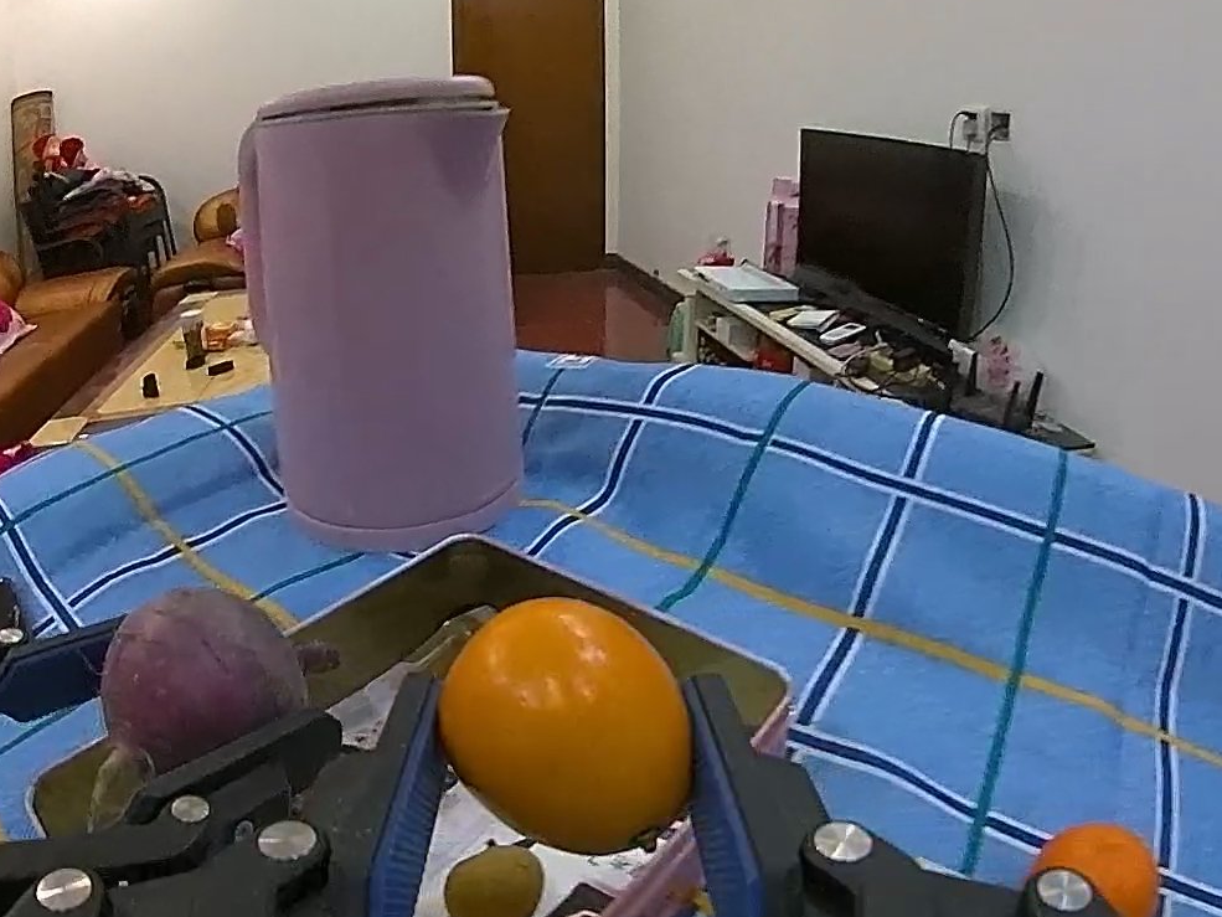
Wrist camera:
If a function returns true when its first argument is nearer the camera, does `check(the tall pink jug, the orange at pixel (565, 729))` return true?

No.

In a depth map where nearer surfaces are rendered brighter, which of the tall pink jug or the orange at pixel (565, 729) would appear darker?

The tall pink jug.

If you stood facing the lens, would the tall pink jug be on your right compared to the orange at pixel (565, 729)?

Yes.

If a sheet slid horizontally across the camera's lens and covered the tall pink jug before the orange at pixel (565, 729), which side did it come in from, right or left?

Left.

With y pointing up, when moving the mouse from the orange at pixel (565, 729) to the tall pink jug, is the vertical offset positive or negative?

Positive.

Treated as a south-up map, would the tall pink jug lie to the south of the orange at pixel (565, 729)?

Yes.

